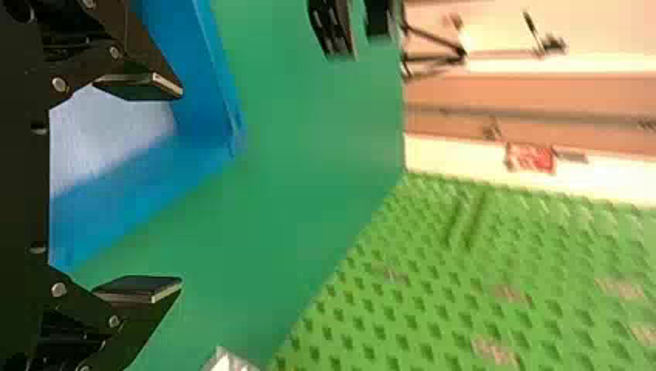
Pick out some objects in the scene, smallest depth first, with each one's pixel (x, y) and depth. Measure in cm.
green studded mat: [447, 274]; 78.4 cm
red and white box: [519, 156]; 136.1 cm

